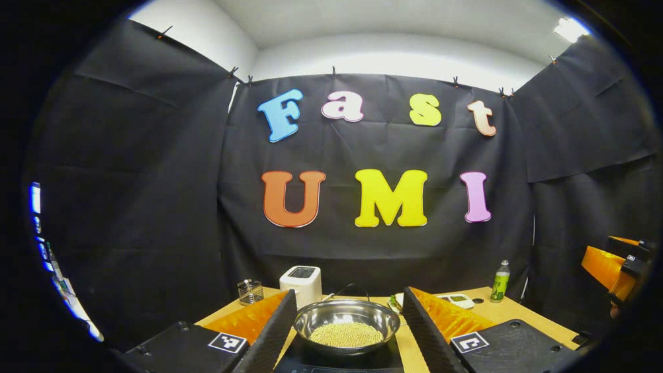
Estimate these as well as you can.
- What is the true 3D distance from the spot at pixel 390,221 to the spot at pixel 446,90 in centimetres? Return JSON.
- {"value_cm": 95.8}
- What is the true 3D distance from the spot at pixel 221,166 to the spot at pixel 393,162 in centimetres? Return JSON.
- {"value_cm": 89.8}
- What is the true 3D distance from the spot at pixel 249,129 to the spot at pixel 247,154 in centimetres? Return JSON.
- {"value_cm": 17.9}
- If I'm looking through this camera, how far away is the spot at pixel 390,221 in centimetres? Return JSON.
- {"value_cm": 91.7}
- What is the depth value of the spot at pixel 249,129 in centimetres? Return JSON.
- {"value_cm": 111.1}
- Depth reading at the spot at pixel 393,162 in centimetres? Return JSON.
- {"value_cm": 97.6}
